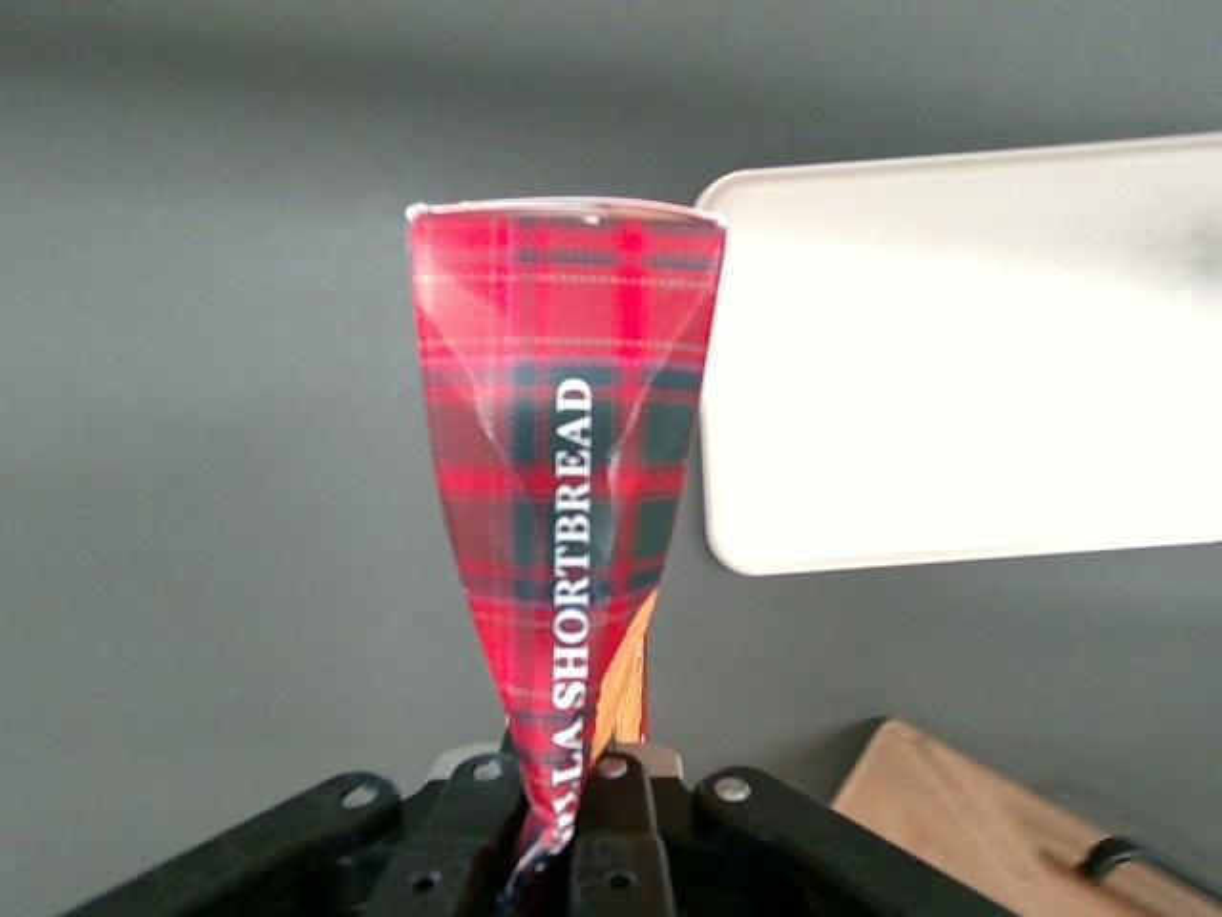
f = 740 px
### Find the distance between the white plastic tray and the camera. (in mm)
~494 mm.

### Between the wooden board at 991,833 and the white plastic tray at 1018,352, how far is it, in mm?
~301 mm.

